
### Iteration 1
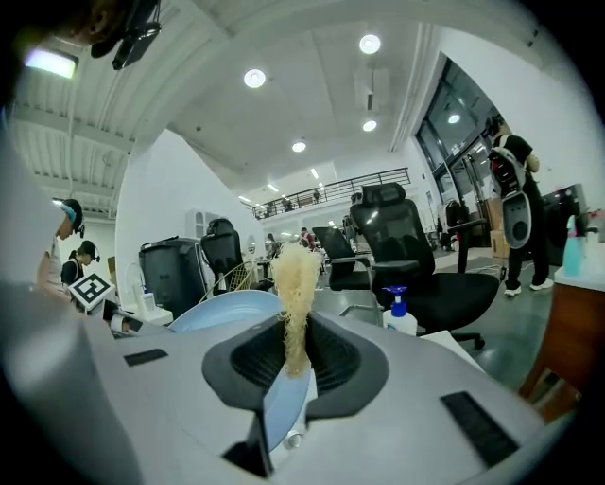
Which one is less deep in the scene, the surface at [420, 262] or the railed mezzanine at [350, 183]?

the surface at [420, 262]

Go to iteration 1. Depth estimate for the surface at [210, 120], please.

336 cm

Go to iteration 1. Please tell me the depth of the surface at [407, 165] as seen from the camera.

450 cm


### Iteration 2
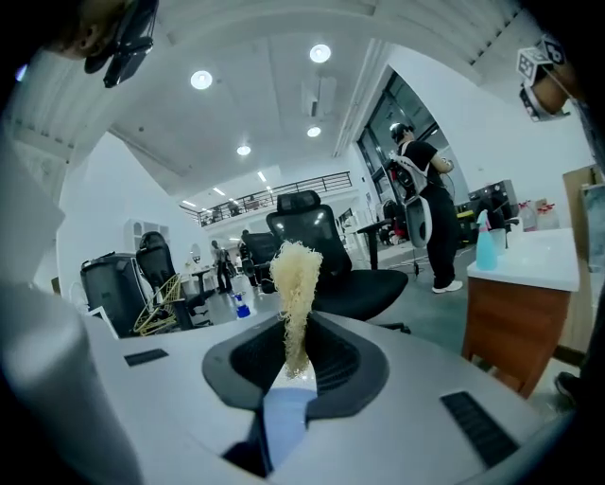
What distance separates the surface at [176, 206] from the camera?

312 cm

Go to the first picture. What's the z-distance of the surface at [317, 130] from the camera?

454 cm

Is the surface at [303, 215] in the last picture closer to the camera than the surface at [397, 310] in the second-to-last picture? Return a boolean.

false

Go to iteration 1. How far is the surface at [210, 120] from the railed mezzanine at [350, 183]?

571 cm

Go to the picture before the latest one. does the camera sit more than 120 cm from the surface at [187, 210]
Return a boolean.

true

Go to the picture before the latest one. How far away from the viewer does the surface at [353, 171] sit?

548 cm

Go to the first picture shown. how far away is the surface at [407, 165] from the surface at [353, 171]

223 cm

